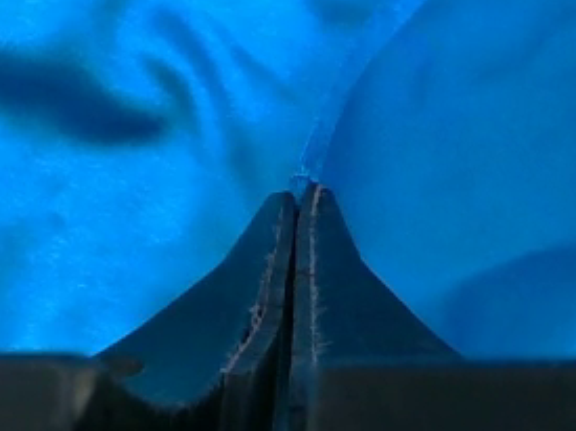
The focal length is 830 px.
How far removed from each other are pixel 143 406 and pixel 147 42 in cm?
14.0

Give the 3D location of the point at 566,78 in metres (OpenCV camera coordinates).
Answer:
(0.060, -0.029, 0.174)

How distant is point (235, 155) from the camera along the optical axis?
0.593ft

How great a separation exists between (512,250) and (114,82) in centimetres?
9.5

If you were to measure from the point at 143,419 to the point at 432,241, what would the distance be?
14.5 cm

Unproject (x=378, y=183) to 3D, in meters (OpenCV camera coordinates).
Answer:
(0.020, -0.007, 0.180)

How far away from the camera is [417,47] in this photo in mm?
171

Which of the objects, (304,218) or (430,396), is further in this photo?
(304,218)

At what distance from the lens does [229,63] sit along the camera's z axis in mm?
173

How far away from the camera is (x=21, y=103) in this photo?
0.594ft

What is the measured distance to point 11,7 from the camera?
174 millimetres

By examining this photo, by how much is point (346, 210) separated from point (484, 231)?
0.031 m

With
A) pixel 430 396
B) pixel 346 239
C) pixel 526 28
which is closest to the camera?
pixel 430 396

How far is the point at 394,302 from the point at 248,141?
0.293ft

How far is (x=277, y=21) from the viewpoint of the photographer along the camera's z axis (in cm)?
16.9

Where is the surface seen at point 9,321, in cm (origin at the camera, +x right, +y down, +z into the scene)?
(-6.3, 2.4, 19.7)

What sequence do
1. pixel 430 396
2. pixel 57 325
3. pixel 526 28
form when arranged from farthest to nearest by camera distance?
pixel 57 325
pixel 526 28
pixel 430 396

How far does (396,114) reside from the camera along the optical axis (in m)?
0.176

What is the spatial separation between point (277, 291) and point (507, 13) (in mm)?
98

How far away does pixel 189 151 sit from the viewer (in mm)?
182

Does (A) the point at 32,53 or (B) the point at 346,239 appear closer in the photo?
(B) the point at 346,239

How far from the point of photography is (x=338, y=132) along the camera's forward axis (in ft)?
0.581

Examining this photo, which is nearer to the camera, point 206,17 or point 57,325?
point 206,17
